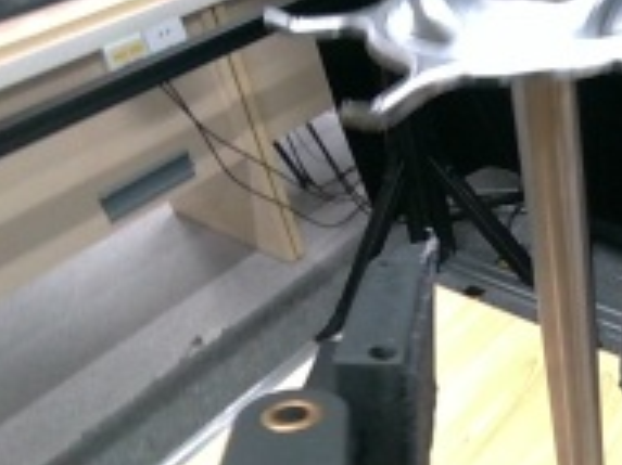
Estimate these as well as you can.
- the spot at <376, 24> distance to camera (cm): 17
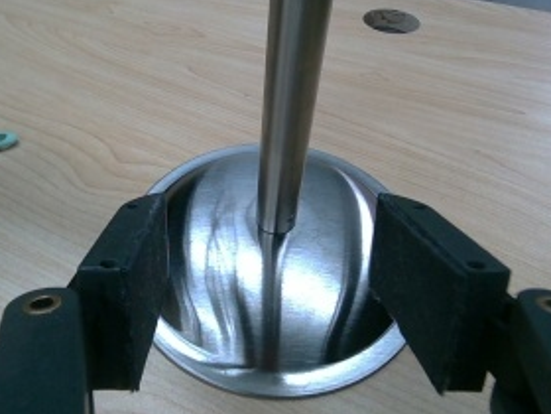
- the spot at <22, 58> distance to camera (cm): 32
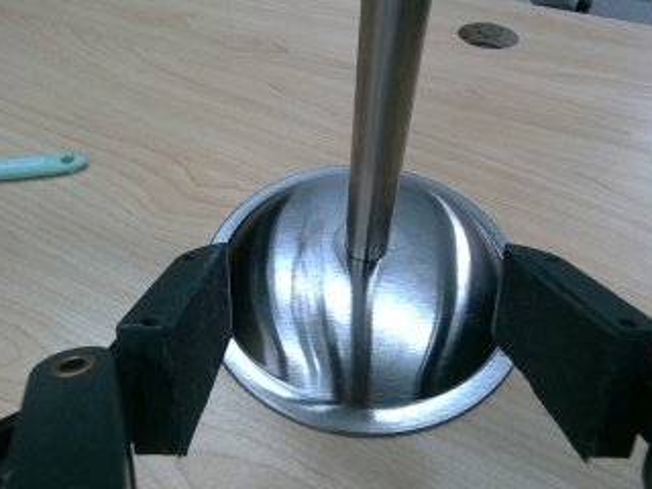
- the spot at <422, 133> distance to camera (cm): 28
